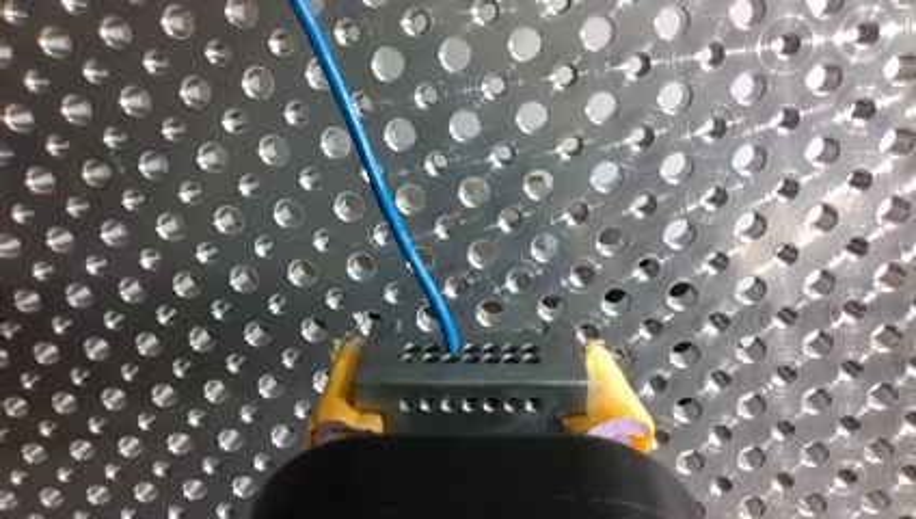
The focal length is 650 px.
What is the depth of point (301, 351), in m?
0.22
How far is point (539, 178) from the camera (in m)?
0.20
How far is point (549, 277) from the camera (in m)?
0.21
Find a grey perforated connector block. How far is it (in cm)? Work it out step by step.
Pixel: (504, 388)
Edges: (357, 380), (588, 380)
Size in pixels = 588 - 357 = 231 px
Physical size ≈ 3.9 cm
Distance from the camera = focal length · physical size / size in pixels = 650 · 3.9 / 231 = 11.0 cm
